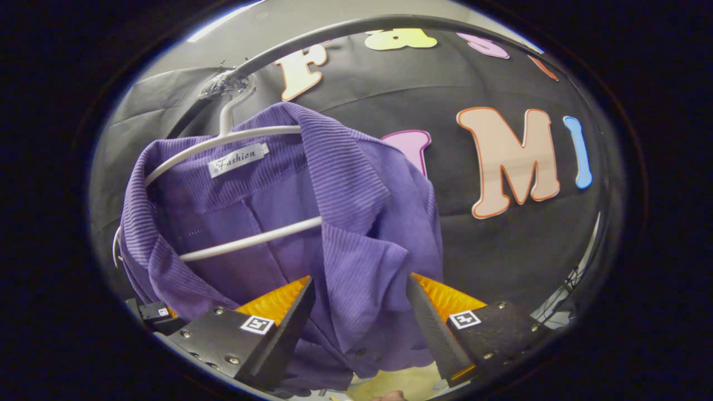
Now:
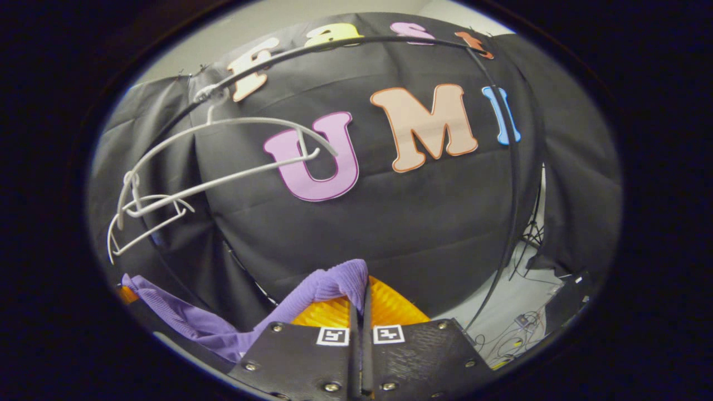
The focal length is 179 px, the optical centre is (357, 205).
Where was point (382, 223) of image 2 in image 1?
[443, 273]
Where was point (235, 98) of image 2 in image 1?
[284, 97]
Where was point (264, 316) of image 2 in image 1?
hidden
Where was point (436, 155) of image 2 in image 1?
[521, 199]
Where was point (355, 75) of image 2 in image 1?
[434, 84]
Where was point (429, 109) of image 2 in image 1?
[520, 139]
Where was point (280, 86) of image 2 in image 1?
[338, 87]
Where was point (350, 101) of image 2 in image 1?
[427, 117]
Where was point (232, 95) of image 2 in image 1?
[281, 93]
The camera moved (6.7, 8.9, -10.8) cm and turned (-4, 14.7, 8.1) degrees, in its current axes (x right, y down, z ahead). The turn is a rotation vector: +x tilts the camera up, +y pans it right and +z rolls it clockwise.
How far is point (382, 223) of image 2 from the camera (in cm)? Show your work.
Same point in image 1: (443, 273)
Lens distortion: too large to triangulate
Estimated depth ≈ 61.0 cm
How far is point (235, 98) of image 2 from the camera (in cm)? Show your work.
Same point in image 1: (284, 97)
Lens distortion: too large to triangulate
Estimated depth ≈ 44.5 cm
